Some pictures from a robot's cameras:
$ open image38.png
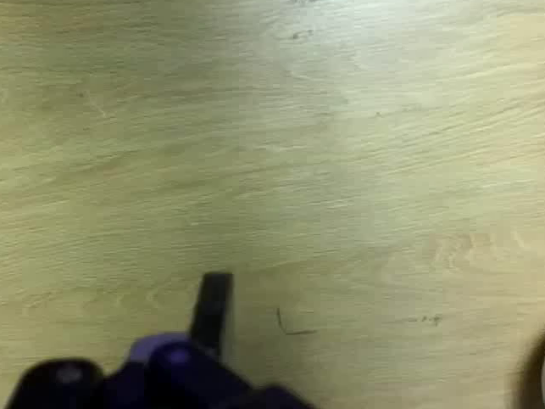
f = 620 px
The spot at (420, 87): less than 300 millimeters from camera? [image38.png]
No

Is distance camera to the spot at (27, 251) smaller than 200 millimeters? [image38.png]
No

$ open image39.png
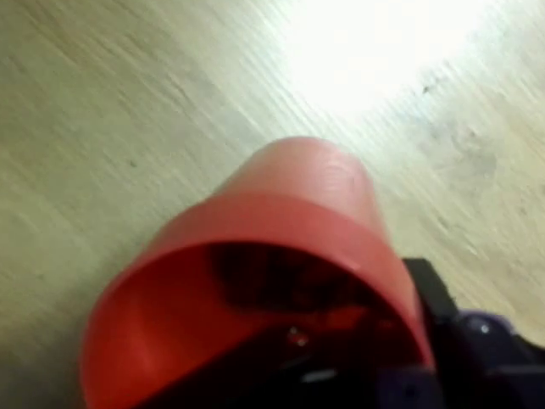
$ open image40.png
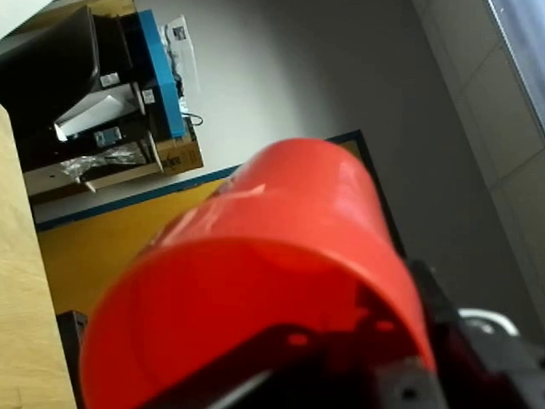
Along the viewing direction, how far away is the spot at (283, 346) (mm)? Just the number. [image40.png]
116

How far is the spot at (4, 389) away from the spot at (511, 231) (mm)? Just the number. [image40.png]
3987

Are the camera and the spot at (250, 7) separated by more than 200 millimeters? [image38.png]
Yes

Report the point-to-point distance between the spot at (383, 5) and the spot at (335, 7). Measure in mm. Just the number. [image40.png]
338

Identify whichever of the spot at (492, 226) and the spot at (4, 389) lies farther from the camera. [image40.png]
spot at (492, 226)

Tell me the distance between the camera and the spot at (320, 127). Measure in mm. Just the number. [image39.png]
321

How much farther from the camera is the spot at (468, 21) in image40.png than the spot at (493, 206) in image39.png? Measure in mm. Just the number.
3541

